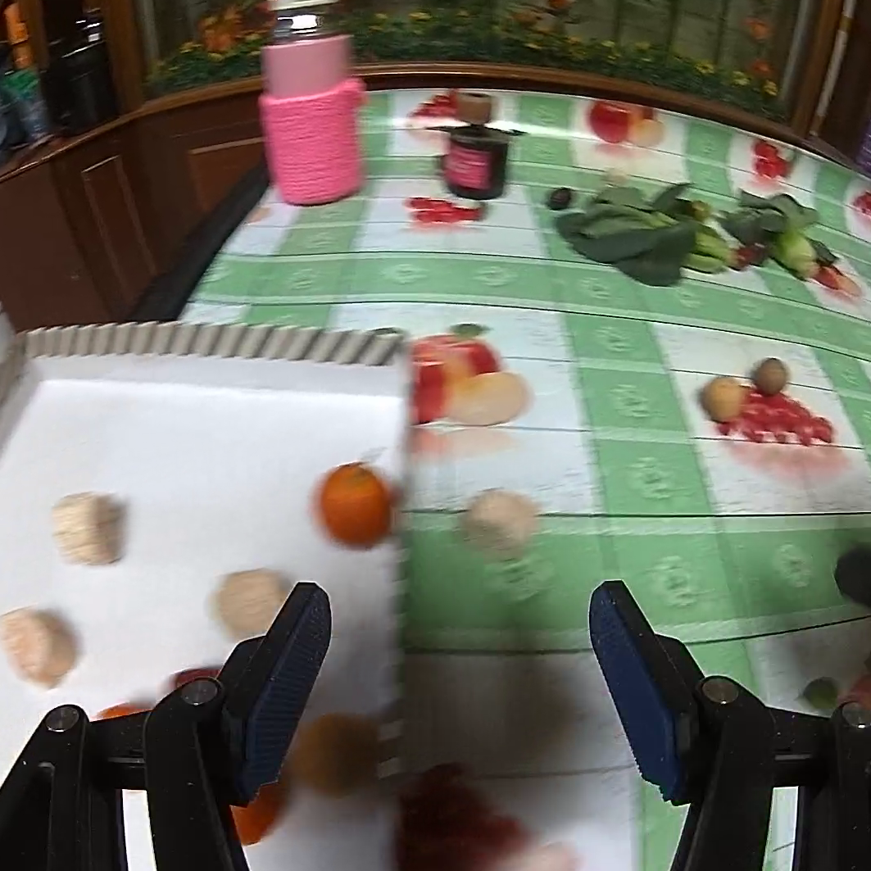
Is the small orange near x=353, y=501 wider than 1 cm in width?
Yes.
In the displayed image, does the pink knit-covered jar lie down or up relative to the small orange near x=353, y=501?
Up.
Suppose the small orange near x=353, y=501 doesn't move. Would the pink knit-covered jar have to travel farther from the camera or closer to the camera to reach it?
Closer.
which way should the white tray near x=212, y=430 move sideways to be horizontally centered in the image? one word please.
Right.
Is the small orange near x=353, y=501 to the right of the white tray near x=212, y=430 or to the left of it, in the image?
Right.
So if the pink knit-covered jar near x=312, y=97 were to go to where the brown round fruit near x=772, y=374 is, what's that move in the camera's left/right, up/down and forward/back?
29.0 cm to the right; 21.8 cm down; 4.3 cm back.
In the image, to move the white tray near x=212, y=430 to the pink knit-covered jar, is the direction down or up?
Up.
